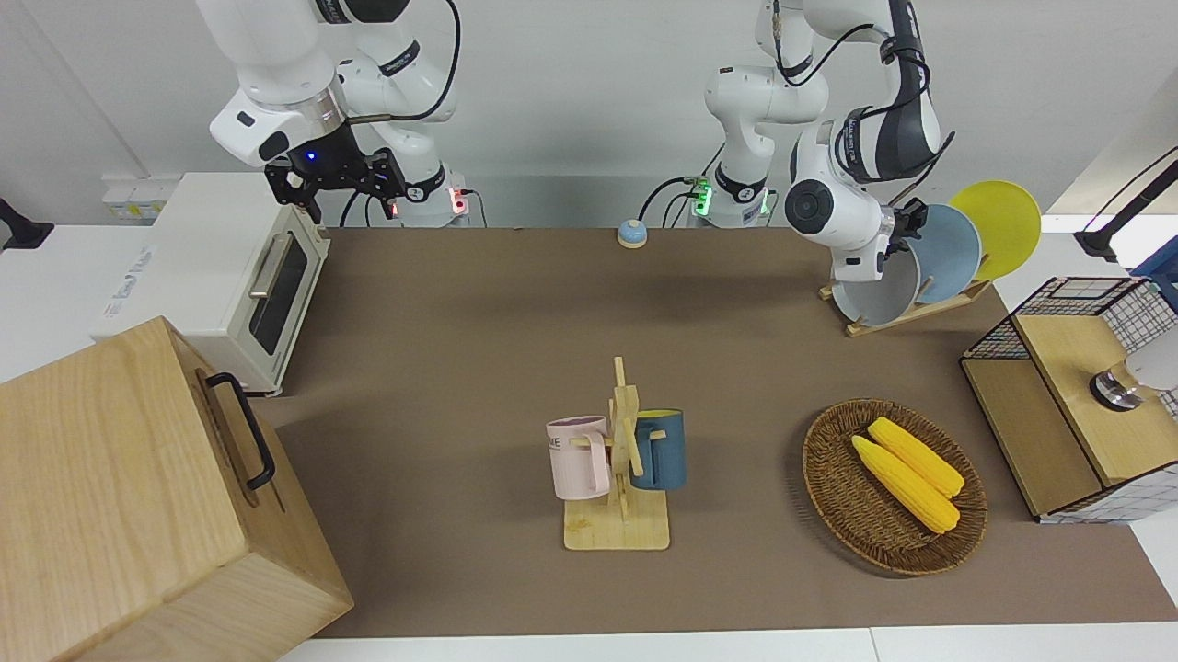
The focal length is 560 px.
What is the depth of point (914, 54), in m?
0.714
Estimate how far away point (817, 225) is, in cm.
75.0
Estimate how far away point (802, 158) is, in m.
0.785
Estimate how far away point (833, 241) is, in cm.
78.4
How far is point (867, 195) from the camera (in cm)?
81.0
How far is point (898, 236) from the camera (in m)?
0.875
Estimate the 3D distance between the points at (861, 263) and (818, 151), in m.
0.189
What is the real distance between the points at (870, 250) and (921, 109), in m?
0.205
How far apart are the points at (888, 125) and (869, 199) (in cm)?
12.3
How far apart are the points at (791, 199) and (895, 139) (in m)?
0.138
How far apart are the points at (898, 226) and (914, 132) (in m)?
0.209
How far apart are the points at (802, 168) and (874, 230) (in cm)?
14.3
